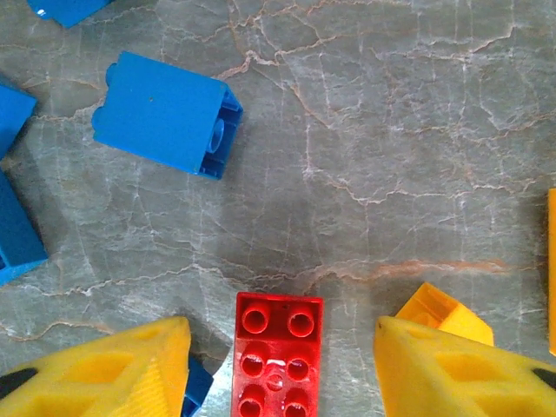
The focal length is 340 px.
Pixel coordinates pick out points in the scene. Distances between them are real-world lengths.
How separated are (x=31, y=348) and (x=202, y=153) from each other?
0.398 feet

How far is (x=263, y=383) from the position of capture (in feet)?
0.395

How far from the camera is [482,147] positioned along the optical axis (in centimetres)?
13.6

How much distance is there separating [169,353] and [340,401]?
9.3 cm

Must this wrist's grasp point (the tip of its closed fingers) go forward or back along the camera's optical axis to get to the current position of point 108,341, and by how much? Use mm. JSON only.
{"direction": "back", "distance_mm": 18}

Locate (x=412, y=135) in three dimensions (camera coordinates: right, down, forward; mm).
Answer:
(53, -29, 138)

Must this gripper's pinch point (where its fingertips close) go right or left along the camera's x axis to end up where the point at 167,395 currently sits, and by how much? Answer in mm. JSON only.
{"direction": "left", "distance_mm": 26}

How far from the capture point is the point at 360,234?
0.139 meters

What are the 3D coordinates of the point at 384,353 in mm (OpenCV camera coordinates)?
(26, 37, 86)

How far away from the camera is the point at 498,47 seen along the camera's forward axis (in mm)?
135

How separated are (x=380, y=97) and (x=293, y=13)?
5.0 cm

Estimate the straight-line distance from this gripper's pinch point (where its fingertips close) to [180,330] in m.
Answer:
0.028

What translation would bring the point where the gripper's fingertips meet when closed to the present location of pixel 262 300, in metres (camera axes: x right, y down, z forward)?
(-0.007, -0.002, 0.027)

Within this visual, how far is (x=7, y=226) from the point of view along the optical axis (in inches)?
5.18

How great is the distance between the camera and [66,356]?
0.069m

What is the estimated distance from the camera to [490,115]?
136 millimetres

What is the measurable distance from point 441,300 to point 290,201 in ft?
0.218

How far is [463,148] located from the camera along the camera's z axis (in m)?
0.136

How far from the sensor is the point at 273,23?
0.462 feet

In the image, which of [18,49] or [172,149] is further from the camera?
[18,49]

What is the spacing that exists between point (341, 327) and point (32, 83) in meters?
0.170

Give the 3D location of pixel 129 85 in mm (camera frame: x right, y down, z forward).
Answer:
(-51, -40, 112)

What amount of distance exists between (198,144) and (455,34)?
112mm

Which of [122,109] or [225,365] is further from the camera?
[225,365]

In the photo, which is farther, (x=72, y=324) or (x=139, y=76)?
(x=72, y=324)
